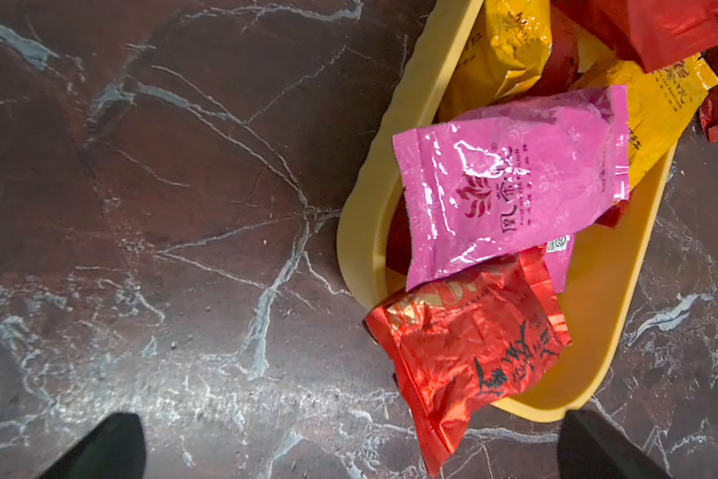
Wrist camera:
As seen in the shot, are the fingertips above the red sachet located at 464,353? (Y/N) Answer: N
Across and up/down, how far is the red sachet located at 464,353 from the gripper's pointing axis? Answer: 4.1 centimetres right and 3.4 centimetres down
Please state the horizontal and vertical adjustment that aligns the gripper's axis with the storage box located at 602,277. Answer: 14.6 centimetres right and 7.5 centimetres down
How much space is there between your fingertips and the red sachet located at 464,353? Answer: 7.4 centimetres
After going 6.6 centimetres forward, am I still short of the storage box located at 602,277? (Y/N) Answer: Y
